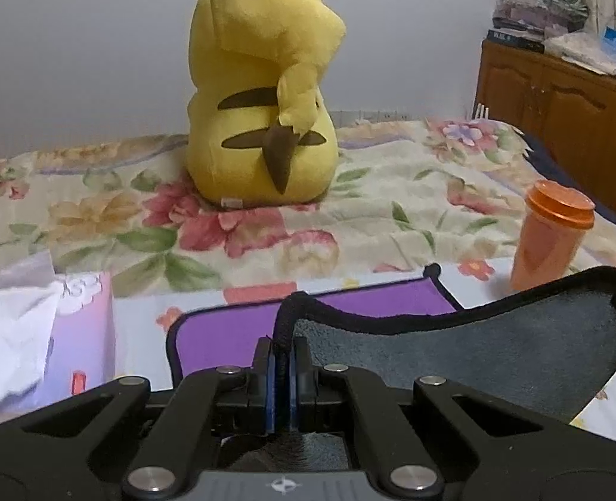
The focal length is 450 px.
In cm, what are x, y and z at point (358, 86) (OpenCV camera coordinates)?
(20.5, -65.4, 168.6)

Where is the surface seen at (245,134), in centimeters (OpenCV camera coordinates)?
(-8.4, -15.7, 58.6)

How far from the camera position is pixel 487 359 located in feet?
0.657

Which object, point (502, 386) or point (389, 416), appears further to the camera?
point (502, 386)

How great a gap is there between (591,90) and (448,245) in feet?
3.834

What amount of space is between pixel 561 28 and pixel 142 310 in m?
1.839

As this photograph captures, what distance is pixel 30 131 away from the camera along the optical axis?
1332 millimetres

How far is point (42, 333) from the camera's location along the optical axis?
0.269 meters

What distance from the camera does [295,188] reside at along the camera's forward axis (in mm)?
629

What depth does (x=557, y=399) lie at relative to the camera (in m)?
0.198

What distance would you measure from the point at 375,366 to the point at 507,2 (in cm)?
194.6

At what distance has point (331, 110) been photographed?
1.709 meters

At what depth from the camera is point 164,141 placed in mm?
808

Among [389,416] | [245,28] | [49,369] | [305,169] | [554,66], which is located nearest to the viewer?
[389,416]

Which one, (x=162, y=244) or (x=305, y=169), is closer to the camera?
(x=162, y=244)

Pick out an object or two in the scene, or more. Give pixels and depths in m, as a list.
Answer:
- bedspread (341, 214): 0.647 m
- yellow plush toy (264, 89): 0.582 m
- lifted grey underside (491, 346): 0.205 m
- tissue box (43, 340): 0.265 m

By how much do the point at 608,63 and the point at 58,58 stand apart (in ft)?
6.268

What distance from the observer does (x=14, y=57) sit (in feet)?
3.855
